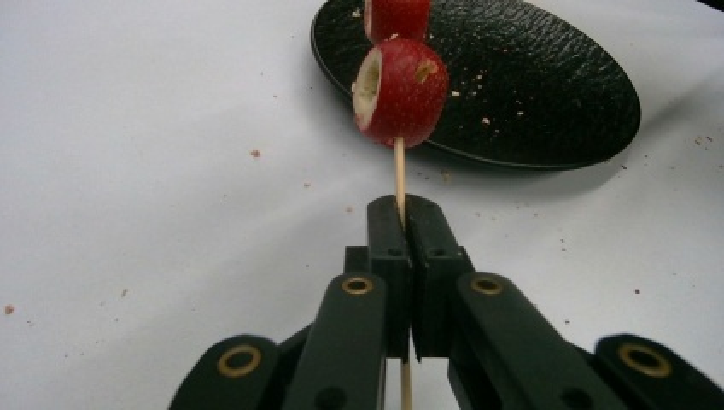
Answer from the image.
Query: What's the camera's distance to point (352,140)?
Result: 20.1 centimeters
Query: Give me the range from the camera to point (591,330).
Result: 15.0 centimeters
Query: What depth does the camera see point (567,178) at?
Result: 20.6 centimeters
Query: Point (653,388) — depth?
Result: 5.0 centimeters
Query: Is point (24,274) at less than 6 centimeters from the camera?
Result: no
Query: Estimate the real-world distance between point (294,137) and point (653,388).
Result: 17.6 centimeters
